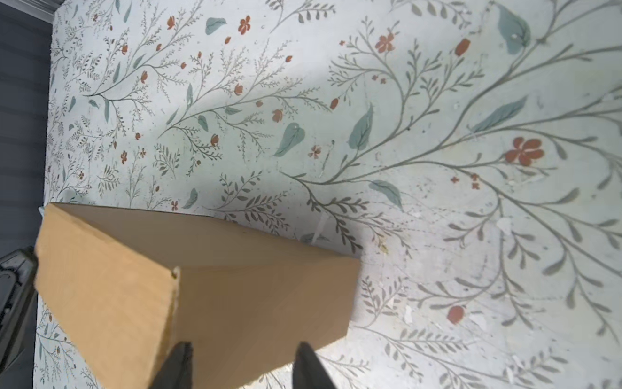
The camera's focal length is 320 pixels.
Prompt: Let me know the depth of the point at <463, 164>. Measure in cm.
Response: 21.4 cm

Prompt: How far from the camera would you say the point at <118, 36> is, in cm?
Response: 41.5 cm

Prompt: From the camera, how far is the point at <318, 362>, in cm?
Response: 8.8 cm

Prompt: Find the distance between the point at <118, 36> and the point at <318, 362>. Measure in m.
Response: 0.509 m

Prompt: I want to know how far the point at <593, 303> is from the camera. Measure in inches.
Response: 7.4 in

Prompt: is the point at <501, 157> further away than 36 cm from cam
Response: no

